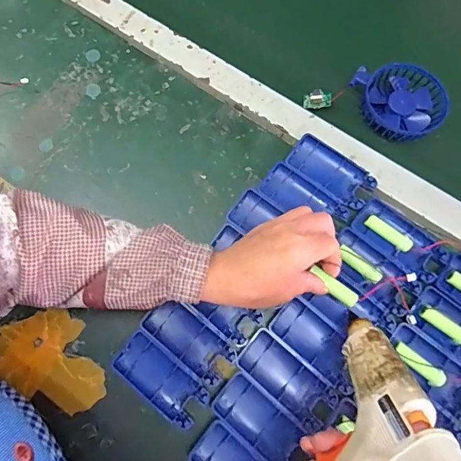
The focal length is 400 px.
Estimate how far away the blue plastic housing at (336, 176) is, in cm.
44.2
